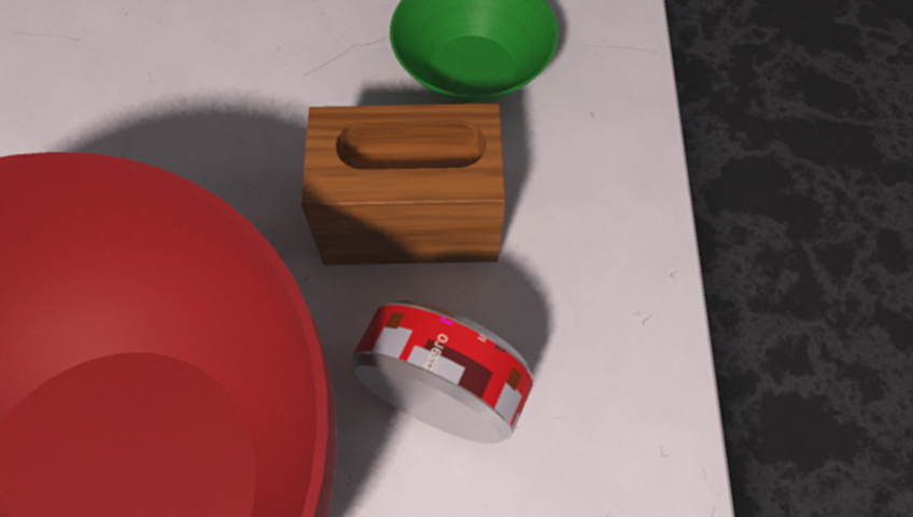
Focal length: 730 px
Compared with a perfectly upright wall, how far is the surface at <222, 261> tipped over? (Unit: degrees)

Approx. 18 degrees.

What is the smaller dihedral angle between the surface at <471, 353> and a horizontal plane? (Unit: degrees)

Approx. 19 degrees.

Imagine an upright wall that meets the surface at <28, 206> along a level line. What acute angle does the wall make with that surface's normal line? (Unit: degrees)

Approx. 84 degrees.

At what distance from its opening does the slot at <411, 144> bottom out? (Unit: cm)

Approx. 2 centimetres.

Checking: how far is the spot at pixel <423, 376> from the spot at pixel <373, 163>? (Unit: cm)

Approx. 14 centimetres.

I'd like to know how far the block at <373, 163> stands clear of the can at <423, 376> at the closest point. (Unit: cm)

Approx. 5 centimetres.

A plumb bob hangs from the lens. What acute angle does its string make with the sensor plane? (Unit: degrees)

Approx. 64 degrees.

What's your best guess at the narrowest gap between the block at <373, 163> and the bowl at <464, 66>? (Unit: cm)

Approx. 3 centimetres.

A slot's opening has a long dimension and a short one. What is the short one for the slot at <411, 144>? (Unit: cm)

Approx. 3 centimetres.

